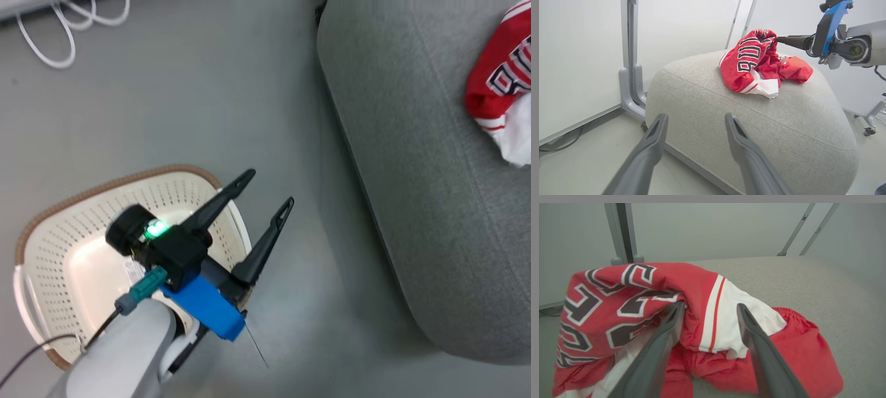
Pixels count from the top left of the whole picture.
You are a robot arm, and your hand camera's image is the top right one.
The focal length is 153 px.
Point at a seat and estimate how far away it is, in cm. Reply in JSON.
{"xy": [797, 118], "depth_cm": 30.9}
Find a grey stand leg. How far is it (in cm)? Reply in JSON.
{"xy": [624, 86], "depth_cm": 64.2}
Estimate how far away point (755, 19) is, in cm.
125.7
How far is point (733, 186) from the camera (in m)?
0.39
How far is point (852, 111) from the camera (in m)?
1.26
